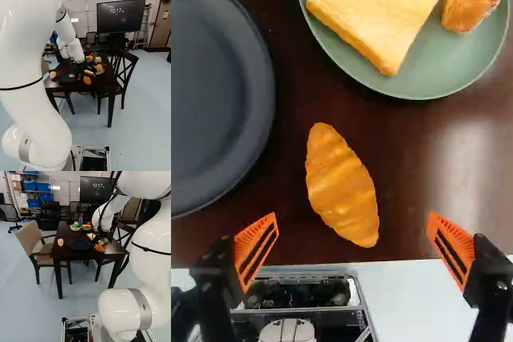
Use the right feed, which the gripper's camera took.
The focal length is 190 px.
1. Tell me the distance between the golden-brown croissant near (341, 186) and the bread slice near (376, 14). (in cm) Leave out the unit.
17.9
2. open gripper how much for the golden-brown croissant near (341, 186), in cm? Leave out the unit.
6.7
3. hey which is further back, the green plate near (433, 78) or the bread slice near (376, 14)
green plate
